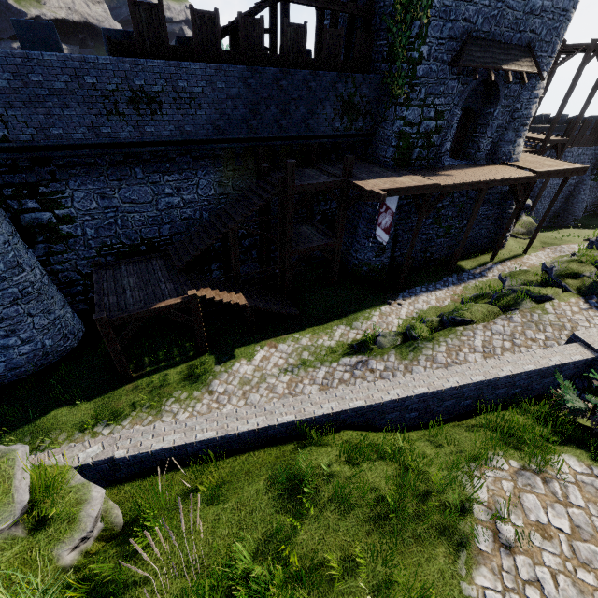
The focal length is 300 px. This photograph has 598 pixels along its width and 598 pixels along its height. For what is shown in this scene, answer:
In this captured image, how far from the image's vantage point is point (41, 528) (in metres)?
4.05

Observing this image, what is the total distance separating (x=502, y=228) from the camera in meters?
21.2

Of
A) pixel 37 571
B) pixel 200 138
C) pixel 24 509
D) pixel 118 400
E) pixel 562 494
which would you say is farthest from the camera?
pixel 200 138

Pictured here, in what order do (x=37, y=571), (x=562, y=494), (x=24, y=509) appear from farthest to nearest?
(x=562, y=494), (x=24, y=509), (x=37, y=571)

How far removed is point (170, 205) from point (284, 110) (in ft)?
22.5

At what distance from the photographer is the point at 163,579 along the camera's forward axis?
3895 millimetres

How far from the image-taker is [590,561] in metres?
4.23

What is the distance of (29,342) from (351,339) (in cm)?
1290

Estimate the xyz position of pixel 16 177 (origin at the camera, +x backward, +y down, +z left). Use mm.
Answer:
(-10906, -4448, 10310)

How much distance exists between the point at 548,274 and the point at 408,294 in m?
6.90

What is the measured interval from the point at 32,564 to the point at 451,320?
13845 mm

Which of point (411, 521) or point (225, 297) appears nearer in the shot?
point (411, 521)

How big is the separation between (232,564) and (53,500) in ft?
8.63

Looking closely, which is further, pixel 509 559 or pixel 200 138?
pixel 200 138

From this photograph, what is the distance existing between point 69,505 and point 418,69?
61.2 feet

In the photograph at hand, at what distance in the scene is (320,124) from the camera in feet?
49.2

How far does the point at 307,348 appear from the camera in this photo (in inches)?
523

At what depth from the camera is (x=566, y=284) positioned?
546 inches

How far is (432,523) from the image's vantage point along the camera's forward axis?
177 inches

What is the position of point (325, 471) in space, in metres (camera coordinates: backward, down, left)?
(-5.09, 2.93, -0.45)

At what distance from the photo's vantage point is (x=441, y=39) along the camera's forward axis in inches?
525

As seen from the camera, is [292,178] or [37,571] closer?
[37,571]

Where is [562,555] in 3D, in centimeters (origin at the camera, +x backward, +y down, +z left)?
(-427, 366, -375)
